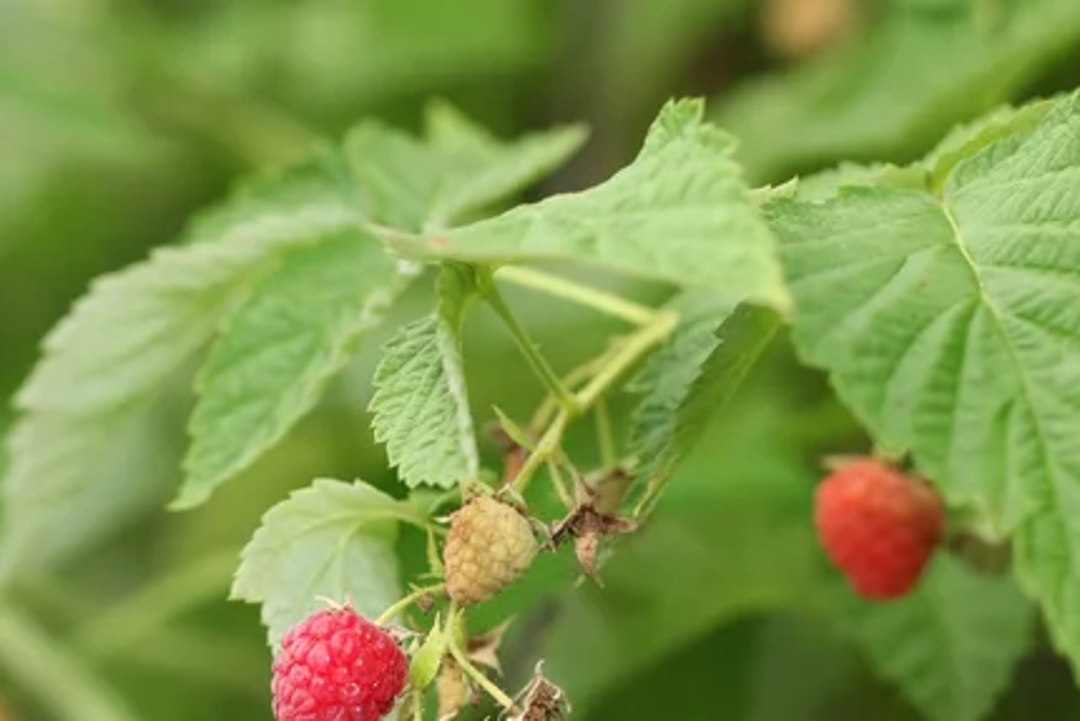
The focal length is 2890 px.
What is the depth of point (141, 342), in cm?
47.1
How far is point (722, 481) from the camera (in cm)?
54.0
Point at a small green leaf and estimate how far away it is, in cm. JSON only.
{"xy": [644, 222], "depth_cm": 35.7}
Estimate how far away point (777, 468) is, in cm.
55.4
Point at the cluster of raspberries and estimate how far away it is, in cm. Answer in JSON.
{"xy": [367, 684], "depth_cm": 38.2}
